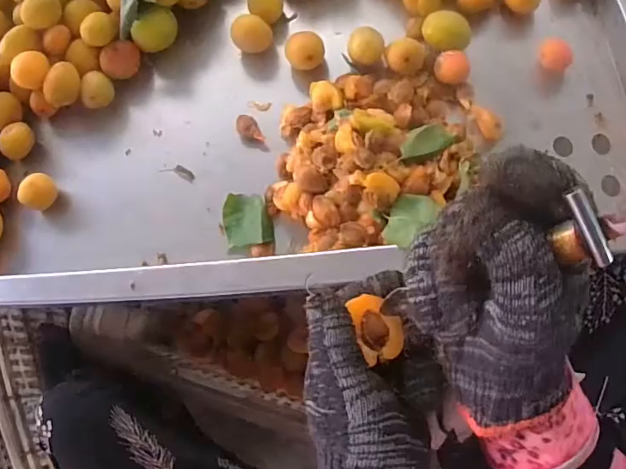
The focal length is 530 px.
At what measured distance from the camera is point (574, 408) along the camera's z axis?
23.8 centimetres

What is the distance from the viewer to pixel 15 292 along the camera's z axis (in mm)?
401

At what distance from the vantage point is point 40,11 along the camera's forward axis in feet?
1.437

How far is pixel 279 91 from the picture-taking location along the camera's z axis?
1.634 feet

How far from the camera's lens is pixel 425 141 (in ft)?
1.327

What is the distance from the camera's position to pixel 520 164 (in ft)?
0.640

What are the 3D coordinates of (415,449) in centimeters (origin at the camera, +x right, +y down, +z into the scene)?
(5.6, 11.7, 26.6)

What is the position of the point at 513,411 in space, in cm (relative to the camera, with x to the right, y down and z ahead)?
(9.8, 8.6, 23.4)

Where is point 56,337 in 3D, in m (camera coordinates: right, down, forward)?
(-0.299, 0.123, 0.556)

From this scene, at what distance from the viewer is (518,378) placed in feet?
0.726

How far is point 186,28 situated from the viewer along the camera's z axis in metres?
0.509

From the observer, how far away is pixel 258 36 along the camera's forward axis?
45.7cm
